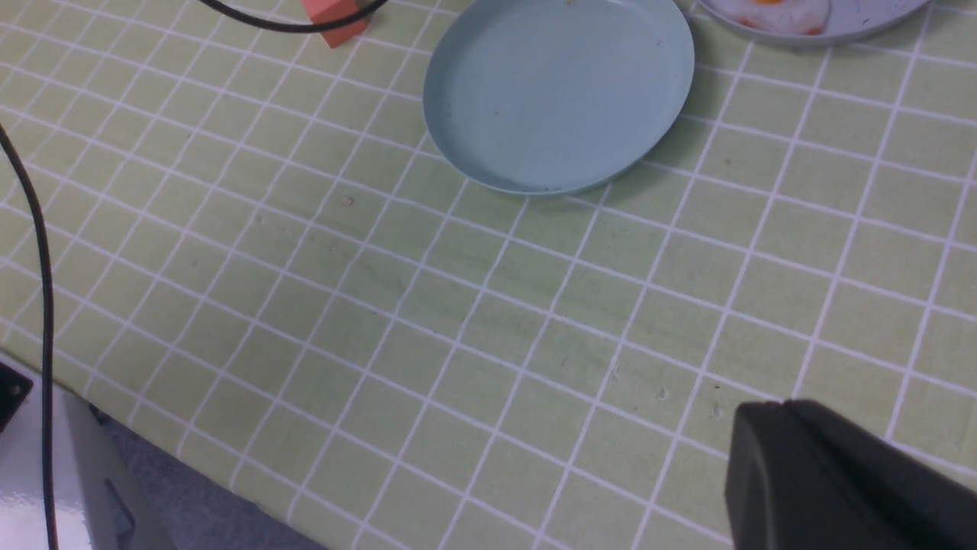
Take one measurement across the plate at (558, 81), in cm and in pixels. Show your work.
Real size ≈ 18.1 cm
Edge pixels: (423, 97), (685, 97)
Apparent size = 685 − 423 = 262 px
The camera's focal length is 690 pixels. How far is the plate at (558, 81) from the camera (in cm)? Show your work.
Distance from the camera = focal length × real size / apparent size = 690 × 18.1 / 262 = 47.7 cm
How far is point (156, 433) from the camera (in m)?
0.47
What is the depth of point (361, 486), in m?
0.41
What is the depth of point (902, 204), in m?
0.40
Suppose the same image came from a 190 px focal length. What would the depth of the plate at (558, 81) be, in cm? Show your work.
Distance from the camera = focal length × real size / apparent size = 190 × 18.1 / 262 = 13.1 cm
